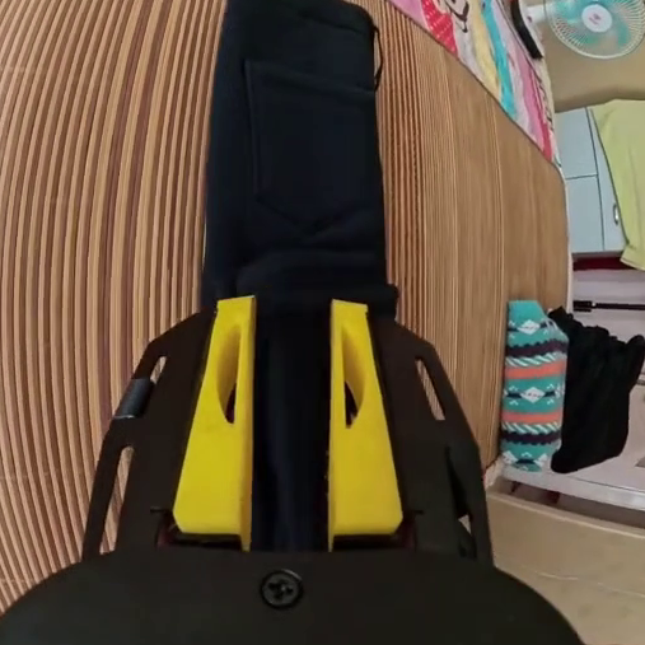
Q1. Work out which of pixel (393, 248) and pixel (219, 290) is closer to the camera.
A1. pixel (219, 290)

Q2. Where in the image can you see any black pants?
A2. (300, 145)

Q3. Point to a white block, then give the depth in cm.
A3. no white block in view

